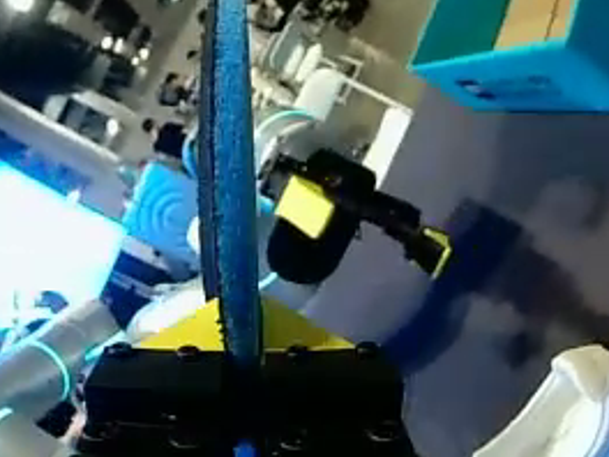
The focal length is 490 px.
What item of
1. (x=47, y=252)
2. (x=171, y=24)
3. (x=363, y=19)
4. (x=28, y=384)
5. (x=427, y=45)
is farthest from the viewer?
(x=171, y=24)

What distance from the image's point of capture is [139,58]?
6639mm

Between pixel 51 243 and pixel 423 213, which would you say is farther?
pixel 51 243

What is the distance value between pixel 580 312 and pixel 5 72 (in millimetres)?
7201

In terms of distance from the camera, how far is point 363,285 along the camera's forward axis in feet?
2.987

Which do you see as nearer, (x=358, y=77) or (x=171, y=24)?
(x=358, y=77)

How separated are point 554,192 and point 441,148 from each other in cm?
32.2

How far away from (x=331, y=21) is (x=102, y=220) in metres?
3.790

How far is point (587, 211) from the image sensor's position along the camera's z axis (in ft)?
1.569

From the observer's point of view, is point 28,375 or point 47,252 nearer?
point 28,375

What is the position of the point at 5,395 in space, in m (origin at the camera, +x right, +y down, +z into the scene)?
(-0.302, 0.196, 0.426)

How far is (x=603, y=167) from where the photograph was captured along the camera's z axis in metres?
0.472

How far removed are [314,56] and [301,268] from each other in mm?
3769

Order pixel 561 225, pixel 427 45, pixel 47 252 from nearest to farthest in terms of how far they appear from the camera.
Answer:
pixel 561 225
pixel 427 45
pixel 47 252

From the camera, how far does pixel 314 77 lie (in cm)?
206.5

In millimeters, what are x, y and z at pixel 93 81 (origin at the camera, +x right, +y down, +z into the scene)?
(-3090, -2070, 6398)

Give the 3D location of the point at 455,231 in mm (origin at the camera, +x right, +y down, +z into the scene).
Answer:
(226, 12, 707)

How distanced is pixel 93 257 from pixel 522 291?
173.6 cm

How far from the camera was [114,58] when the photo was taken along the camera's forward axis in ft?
21.309

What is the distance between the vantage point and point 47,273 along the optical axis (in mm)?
1775

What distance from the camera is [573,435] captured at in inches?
13.21

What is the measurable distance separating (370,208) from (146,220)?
3094 mm

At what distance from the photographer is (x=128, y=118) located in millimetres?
6373
